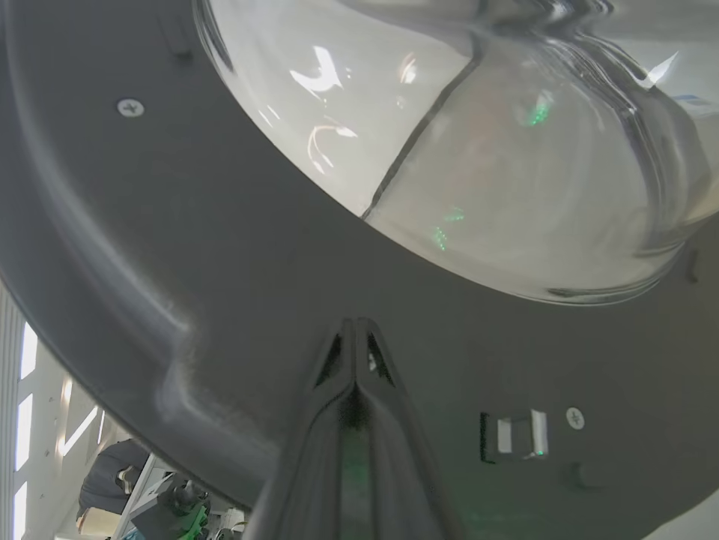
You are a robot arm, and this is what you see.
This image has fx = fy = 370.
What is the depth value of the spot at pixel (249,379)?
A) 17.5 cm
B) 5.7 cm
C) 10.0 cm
C
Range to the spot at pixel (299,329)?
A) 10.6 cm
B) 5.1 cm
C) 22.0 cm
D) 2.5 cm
A
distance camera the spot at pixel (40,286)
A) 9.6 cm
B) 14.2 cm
A
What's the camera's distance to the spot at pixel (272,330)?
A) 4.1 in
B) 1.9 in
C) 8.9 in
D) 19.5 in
A
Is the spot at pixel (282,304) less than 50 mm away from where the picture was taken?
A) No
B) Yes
A
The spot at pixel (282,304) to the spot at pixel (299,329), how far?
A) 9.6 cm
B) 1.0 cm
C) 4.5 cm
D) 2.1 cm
B
